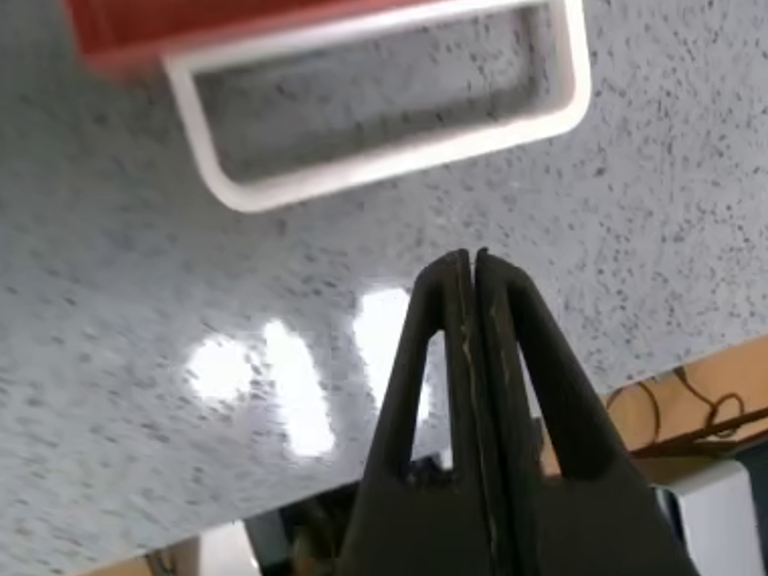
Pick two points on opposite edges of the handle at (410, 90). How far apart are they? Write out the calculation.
Physical size ≈ 14.7 cm
Opposite edges: (189, 139), (586, 52)
Size in pixels = √((586 − 189)² + (139 − 52)²) = 406 px
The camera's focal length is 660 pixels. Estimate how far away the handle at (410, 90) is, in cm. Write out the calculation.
Distance = focal length × physical size / size in pixels = 660 × 14.7 / 406 = 23.9 cm
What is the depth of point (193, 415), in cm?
26.5
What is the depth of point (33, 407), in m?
0.246
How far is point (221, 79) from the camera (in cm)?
24.2
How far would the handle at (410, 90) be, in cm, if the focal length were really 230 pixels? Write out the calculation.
Distance = focal length × physical size / size in pixels = 230 × 14.7 / 406 = 8.3 cm
